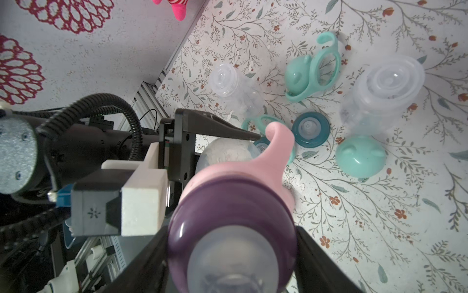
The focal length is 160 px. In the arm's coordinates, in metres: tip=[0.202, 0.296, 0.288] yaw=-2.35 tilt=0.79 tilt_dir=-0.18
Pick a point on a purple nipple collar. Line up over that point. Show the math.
Purple nipple collar: at (228, 210)
Where the gripper would land: (233, 237)
Offset right in the image ≈ 0.011 m (as if seen from straight overhead; perspective puts the point's pixel left of the landing spot)
Offset up in the image ≈ 0.019 m
Image right, in the arm's axes = (cos(yaw), sin(yaw)) = (cos(-2.35), sin(-2.35)) = (-0.703, -0.711)
Image up, in the arm's axes = (-sin(yaw), cos(yaw)) = (0.711, -0.703)
Move = offset right × image right + offset up × image up = 0.011 × (-0.703, -0.711) + 0.019 × (0.711, -0.703) = (0.006, -0.021) m
Goal = tip + move = (0.202, 0.296) + (0.006, -0.021) = (0.208, 0.275) m
Distance to move = √(0.006² + (-0.021)²) = 0.022 m
Already lined up (within 0.02 m)? 0.022 ≥ 0.02, so no
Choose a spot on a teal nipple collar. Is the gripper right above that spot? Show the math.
Teal nipple collar: at (310, 130)
Where the gripper would land: (233, 237)
Offset right in the image ≈ 0.028 m
Offset up in the image ≈ 0.109 m
Image right, in the arm's axes = (cos(yaw), sin(yaw)) = (cos(-2.35), sin(-2.35)) = (-0.703, -0.711)
Image up, in the arm's axes = (-sin(yaw), cos(yaw)) = (0.711, -0.703)
Move = offset right × image right + offset up × image up = 0.028 × (-0.703, -0.711) + 0.109 × (0.711, -0.703) = (0.058, -0.097) m
Goal = tip + move = (0.202, 0.296) + (0.058, -0.097) = (0.260, 0.199) m
Distance to move = √(0.058² + (-0.097)²) = 0.113 m
Lined up (within 0.02 m)? 0.113 ≥ 0.02, so no
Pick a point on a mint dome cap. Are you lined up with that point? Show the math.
Mint dome cap: at (361, 158)
Where the gripper would land: (233, 237)
Offset right in the image ≈ 0.097 m
Offset up in the image ≈ 0.055 m
Image right, in the arm's axes = (cos(yaw), sin(yaw)) = (cos(-2.35), sin(-2.35)) = (-0.703, -0.711)
Image up, in the arm's axes = (-sin(yaw), cos(yaw)) = (0.711, -0.703)
Move = offset right × image right + offset up × image up = 0.097 × (-0.703, -0.711) + 0.055 × (0.711, -0.703) = (-0.029, -0.108) m
Goal = tip + move = (0.202, 0.296) + (-0.029, -0.108) = (0.173, 0.188) m
Distance to move = √((-0.029)² + (-0.108)²) = 0.112 m
Lined up (within 0.02 m)? 0.112 ≥ 0.02, so no
